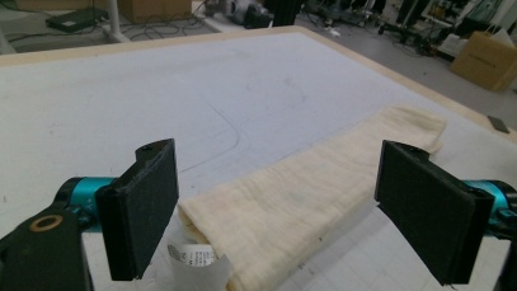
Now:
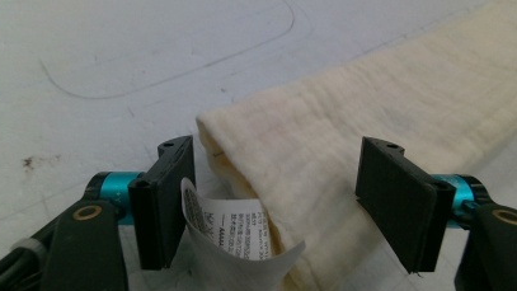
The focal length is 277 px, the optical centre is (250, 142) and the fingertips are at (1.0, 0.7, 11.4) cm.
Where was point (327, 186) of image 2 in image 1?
[252, 237]
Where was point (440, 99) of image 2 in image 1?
[320, 185]
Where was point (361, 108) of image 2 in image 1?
[274, 193]
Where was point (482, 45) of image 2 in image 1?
[351, 150]
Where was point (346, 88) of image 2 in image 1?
[266, 181]
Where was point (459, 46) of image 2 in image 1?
[336, 151]
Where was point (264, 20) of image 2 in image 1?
[219, 140]
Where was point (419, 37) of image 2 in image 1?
[314, 147]
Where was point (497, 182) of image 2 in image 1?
[364, 233]
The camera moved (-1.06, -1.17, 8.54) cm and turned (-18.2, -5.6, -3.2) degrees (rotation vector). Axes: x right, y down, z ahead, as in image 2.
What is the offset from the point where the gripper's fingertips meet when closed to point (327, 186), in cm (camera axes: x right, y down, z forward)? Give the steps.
Match in image 1: (252, 237)
Lens distortion: small
Corrected for the turn = (252, 237) rotated by (18.2, 5.6, 3.2) degrees = (276, 146)
Shift in x = 276 - 327 = -51 px
Pixels from centre = 276 - 250 = 26 px
Depth = (focal length * move right - pixels from centre * move ahead) / shift = (277 * (-1.06) - 26 * 8.54) / (-51) = (-293.62 - 222.04) / (-51) = -515.66 / (-51) = 10.1 cm
Right of the camera = (x - centre x) * depth / focal length = (327 - 250) * 10.1 / 277 = 2.8 cm
Down from the camera = (y - centre y) * depth / focal length = (186 - 142) * 10.1 / 277 = 1.6 cm
Offset = (right, down, depth) - fingertips = (2.8, 1.6, 10.1) - (1.0, 0.7, 11.4) = (1.8, 0.9, -1.3) cm
Would closing now pinch that exact spot? yes
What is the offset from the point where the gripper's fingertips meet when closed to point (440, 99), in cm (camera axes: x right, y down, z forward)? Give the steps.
Match in image 1: (320, 185)
Lens distortion: small
Corrected for the turn = (320, 185) rotated by (18.2, 5.6, 3.2) degrees = (350, 101)
Shift in x = 350 - 440 = -90 px
Pixels from centre = 350 - 250 = 100 px
Depth = (focal length * move right - pixels from centre * move ahead) / shift = (277 * (-1.06) - 100 * 8.54) / (-90) = (-293.62 - 854) / (-90) = -1147.62 / (-90) = 12.8 cm
Right of the camera = (x - centre x) * depth / focal length = (440 - 250) * 12.8 / 277 = 8.8 cm
Down from the camera = (y - centre y) * depth / focal length = (99 - 142) * 12.8 / 277 = -2.0 cm
Offset = (right, down, depth) - fingertips = (8.8, -2.0, 12.8) - (1.0, 0.7, 11.4) = (7.8, -2.7, 1.4) cm
Would closing now pinch that exact spot? no
